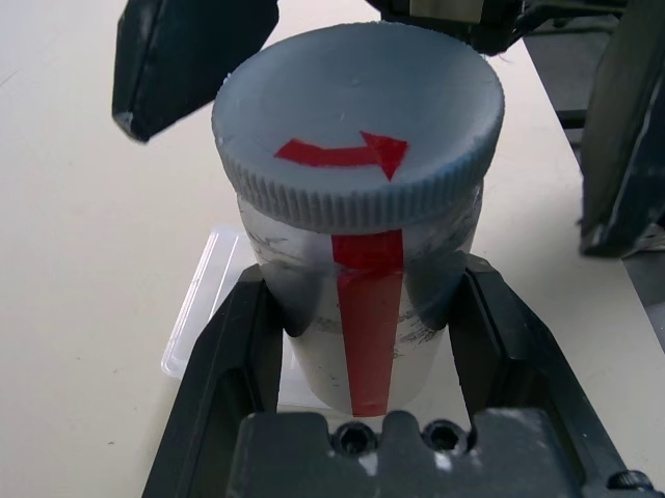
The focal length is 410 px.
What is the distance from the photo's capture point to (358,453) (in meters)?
0.06

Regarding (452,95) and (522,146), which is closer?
(452,95)

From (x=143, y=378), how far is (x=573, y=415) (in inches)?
8.53

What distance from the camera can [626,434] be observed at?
20.1 cm

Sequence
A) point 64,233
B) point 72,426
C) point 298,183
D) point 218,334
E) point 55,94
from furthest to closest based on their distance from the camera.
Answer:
point 55,94
point 64,233
point 72,426
point 218,334
point 298,183

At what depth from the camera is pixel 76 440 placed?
7.97 inches

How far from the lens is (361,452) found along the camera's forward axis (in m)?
0.06

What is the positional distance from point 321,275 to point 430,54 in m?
0.05

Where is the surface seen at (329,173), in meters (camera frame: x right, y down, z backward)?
(0.000, -0.012, -0.061)

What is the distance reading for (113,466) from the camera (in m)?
0.20

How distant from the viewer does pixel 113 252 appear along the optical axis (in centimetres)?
28.2

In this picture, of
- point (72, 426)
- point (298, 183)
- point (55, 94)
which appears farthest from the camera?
point (55, 94)

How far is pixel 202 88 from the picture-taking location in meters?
0.09

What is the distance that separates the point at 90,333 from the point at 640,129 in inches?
10.63

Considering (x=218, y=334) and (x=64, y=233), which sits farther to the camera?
(x=64, y=233)

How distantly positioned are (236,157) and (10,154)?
0.40 m

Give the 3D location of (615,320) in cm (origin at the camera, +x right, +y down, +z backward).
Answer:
(16.9, 4.1, -24.3)

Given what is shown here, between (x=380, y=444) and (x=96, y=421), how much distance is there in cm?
20.5

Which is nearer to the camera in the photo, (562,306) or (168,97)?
(168,97)

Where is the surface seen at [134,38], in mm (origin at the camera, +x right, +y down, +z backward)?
(-36, -39, -75)

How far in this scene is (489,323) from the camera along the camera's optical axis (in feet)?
0.28

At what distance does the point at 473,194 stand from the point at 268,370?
6.0 centimetres

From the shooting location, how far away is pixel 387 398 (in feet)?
0.40
